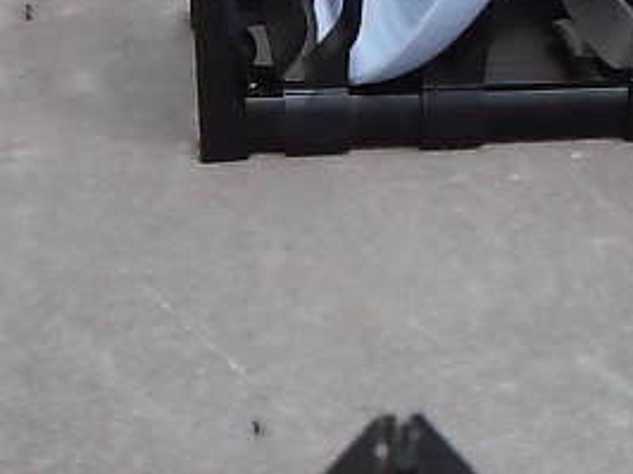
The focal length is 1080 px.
Tell me if the spot at <536, 258> is farther away than the spot at <108, 3>.
a) Yes b) No
Answer: b) No
What distance separates the spot at <205, 265> from the camera?
a) 33.0 cm b) 53.7 cm c) 87.4 cm
Answer: a) 33.0 cm
What distance is the spot at <227, 53> from the camera at?
a) 35.7 cm b) 20.5 cm c) 11.8 cm d) 6.7 cm
Answer: a) 35.7 cm
Is the spot at <467, 129> more in the foreground than the spot at <186, 391>?
a) Yes b) No
Answer: b) No
how far the spot at <186, 391> from the spot at <474, 434>
a) 4.3 cm b) 7.6 cm
Answer: b) 7.6 cm
Tell me the distance from the viewpoint to the spot at <474, 434>.
a) 55.1 cm b) 27.7 cm c) 13.9 cm
Answer: b) 27.7 cm
how far the spot at <467, 129> from the spot at <205, 265>
a) 5.4 cm b) 11.4 cm
Answer: b) 11.4 cm
Distance of the spot at <227, 53> relative to the spot at <536, 258>?
a) 12.1 cm b) 2.6 cm c) 1.2 cm d) 5.6 cm
Answer: a) 12.1 cm
